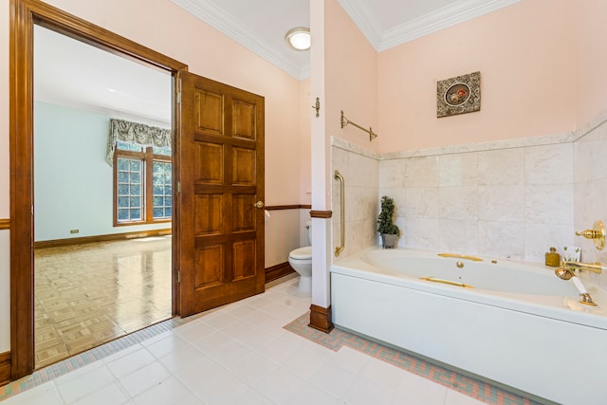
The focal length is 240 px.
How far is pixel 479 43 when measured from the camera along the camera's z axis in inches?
82.6

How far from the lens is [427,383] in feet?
4.17

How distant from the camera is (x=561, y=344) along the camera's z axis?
1.10 m

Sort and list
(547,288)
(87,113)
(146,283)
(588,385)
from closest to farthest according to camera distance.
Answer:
1. (588,385)
2. (547,288)
3. (146,283)
4. (87,113)

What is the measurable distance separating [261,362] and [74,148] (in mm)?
5417

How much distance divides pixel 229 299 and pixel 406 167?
2.14 m

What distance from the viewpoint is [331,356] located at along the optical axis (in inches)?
59.0

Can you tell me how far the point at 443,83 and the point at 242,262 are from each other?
252 centimetres

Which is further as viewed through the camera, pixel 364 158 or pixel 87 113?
pixel 87 113

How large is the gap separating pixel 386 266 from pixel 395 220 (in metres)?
0.55

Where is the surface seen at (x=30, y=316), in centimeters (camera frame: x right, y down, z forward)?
(-151, 63, 134)

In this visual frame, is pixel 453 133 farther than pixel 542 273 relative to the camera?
Yes

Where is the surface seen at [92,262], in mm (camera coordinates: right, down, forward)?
(-3067, 868, 3529)

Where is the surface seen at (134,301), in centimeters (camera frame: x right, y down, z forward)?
(-159, 93, 229)

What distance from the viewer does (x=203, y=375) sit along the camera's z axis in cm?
133

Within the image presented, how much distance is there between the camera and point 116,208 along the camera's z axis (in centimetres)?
507

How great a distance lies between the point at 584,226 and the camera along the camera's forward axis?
156 centimetres

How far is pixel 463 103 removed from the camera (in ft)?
7.06

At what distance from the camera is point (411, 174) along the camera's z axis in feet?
7.99

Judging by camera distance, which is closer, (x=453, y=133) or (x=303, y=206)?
(x=453, y=133)

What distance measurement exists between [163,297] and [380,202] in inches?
94.7

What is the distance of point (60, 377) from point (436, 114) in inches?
129

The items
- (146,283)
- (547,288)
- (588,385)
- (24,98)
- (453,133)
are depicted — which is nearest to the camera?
(588,385)
